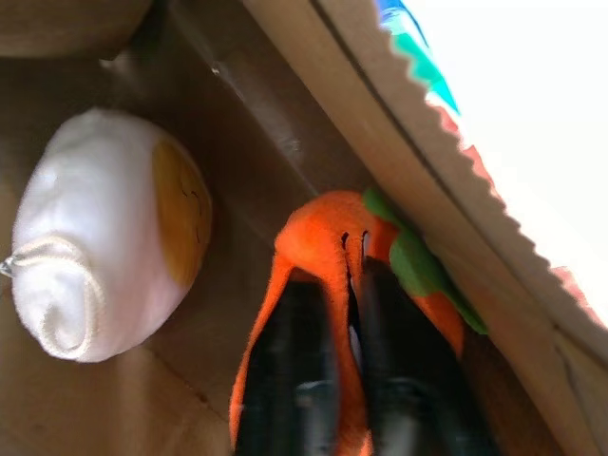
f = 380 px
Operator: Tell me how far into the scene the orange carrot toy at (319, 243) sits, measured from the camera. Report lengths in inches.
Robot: The depth is 3.3 in.
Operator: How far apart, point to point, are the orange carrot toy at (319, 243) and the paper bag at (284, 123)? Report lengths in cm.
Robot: Straight line: 8.8 cm.
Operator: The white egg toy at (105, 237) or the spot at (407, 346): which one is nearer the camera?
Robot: I'd say the spot at (407, 346).
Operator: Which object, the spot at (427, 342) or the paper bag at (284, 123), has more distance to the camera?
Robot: I think the paper bag at (284, 123).
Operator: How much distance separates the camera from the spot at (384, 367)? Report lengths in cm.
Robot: 6.3 cm, roughly.
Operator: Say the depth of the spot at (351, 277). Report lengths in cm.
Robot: 8.0 cm or so.
